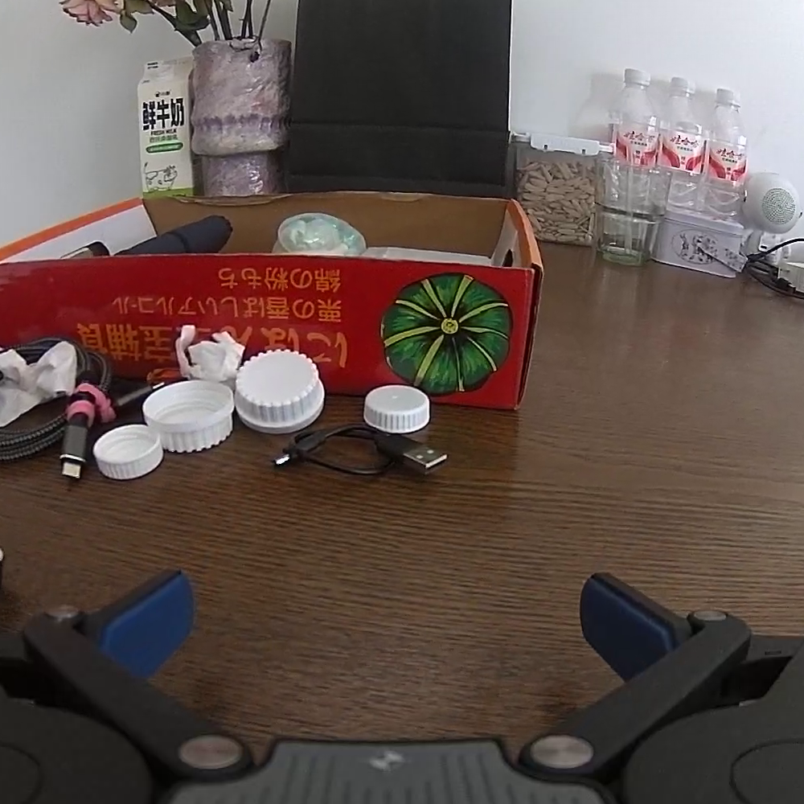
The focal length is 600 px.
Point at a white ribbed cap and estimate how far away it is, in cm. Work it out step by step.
Position in the image: (277, 386)
Edges: (235, 391), (324, 391)
Size in the image = 324 - 235 = 89 px
Actual size ≈ 4.0 cm
Distance = focal length * actual size / size in the image = 600 * 4.0 / 89 = 27.0 cm
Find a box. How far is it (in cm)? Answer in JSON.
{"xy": [452, 331], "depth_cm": 26.8}
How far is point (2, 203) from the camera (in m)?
0.870
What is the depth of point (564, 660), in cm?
16.0
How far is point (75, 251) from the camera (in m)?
0.389
